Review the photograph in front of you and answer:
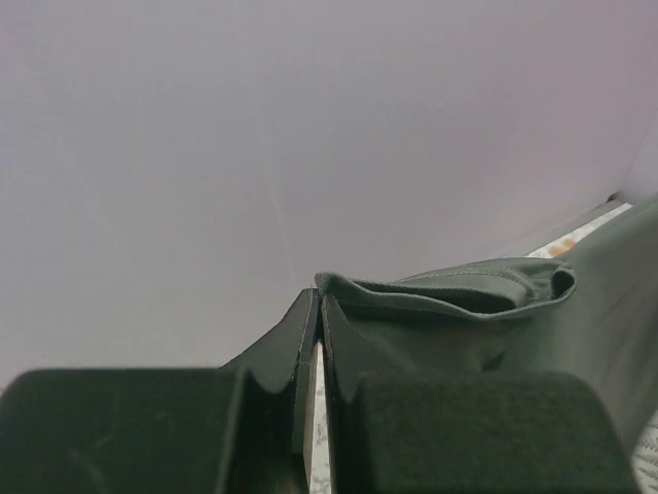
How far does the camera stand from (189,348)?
0.573m

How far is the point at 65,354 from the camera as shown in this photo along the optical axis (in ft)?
1.581

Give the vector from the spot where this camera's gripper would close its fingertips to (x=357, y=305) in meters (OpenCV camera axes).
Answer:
(0.016, 0.003, 0.009)

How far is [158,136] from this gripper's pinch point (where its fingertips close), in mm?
325

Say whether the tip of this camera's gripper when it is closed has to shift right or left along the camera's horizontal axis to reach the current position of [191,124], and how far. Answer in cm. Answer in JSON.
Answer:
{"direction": "left", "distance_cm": 13.0}

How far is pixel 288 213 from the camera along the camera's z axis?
1.722ft

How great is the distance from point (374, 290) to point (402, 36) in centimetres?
40.6

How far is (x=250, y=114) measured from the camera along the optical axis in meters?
0.431

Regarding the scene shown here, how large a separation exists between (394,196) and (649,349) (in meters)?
0.391

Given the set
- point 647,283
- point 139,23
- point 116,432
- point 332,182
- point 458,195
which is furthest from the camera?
point 458,195

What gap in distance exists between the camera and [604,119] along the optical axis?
29.42 inches

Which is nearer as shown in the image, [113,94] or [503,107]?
[113,94]

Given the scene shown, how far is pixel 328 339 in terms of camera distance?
0.096m

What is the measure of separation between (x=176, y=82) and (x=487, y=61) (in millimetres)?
410

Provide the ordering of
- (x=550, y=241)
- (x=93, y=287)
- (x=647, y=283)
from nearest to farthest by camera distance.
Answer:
(x=647, y=283)
(x=93, y=287)
(x=550, y=241)

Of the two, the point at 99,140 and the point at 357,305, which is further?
the point at 99,140

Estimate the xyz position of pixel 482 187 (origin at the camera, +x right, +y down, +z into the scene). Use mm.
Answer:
(275, -107, 684)

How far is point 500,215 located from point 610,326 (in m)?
0.540

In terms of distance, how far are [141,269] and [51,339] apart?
0.131m

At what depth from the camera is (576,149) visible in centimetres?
75.7

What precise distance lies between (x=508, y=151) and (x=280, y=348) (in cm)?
68.4

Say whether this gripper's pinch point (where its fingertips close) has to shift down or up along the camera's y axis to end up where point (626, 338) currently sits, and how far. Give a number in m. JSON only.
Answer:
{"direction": "down", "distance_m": 0.036}

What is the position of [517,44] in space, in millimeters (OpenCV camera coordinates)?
(272, -284, 551)

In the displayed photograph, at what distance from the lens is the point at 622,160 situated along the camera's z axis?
863mm

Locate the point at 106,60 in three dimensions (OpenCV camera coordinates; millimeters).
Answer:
(-186, -165, 345)

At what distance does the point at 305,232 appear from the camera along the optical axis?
0.555m
